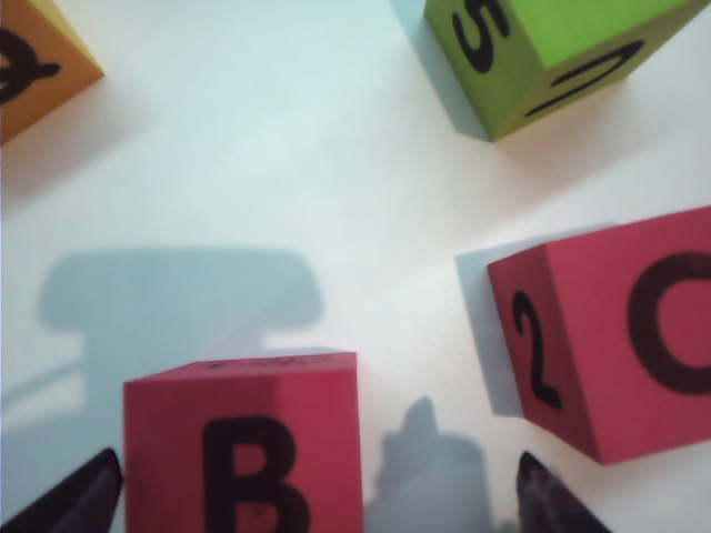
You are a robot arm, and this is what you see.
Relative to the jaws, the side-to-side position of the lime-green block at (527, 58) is 4.7cm to the right.
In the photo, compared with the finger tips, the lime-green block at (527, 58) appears higher.
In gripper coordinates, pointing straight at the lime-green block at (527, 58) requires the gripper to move up.
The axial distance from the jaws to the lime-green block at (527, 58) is 6.6cm.
